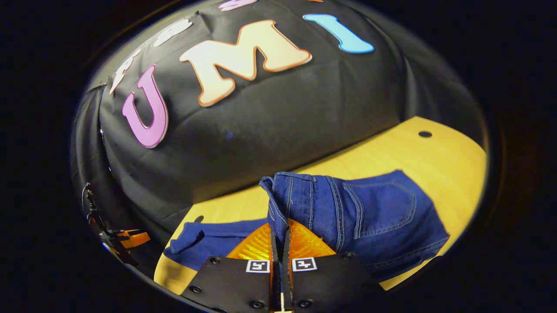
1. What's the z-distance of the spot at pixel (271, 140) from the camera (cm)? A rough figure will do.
41 cm
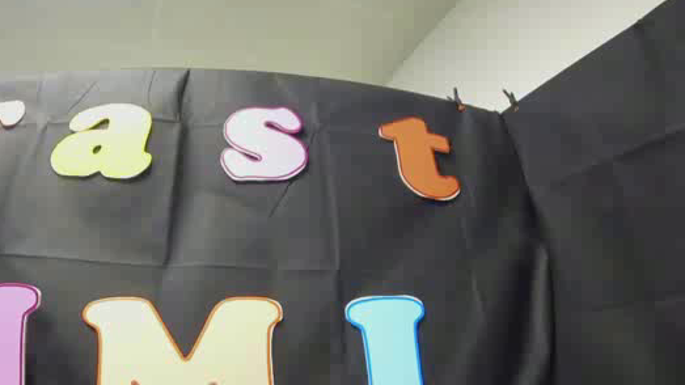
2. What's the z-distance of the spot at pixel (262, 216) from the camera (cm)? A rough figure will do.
76 cm
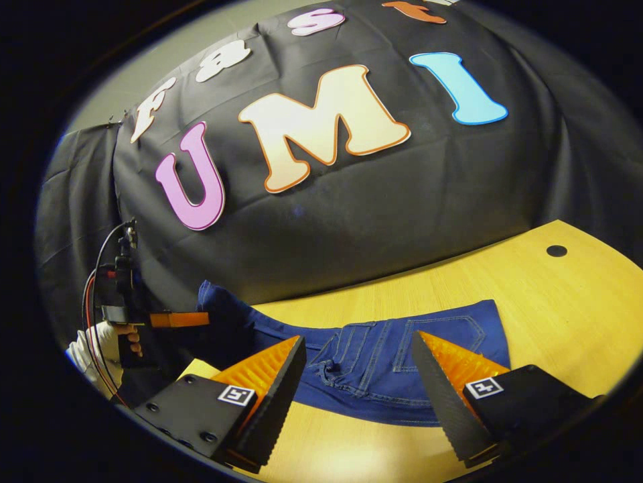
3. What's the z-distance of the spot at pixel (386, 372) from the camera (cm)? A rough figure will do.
25 cm
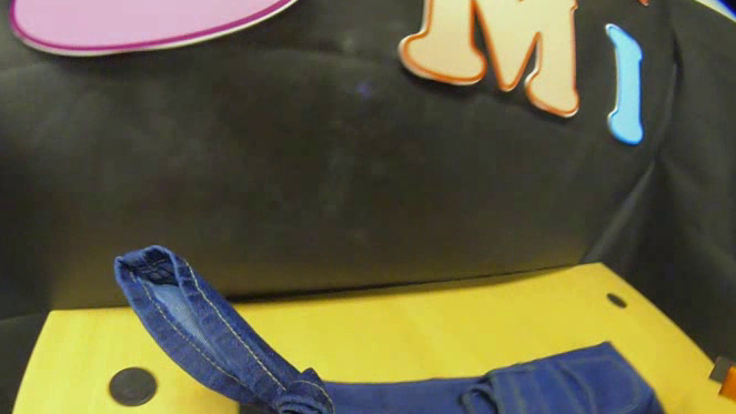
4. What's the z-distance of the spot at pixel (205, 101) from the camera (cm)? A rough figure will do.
27 cm
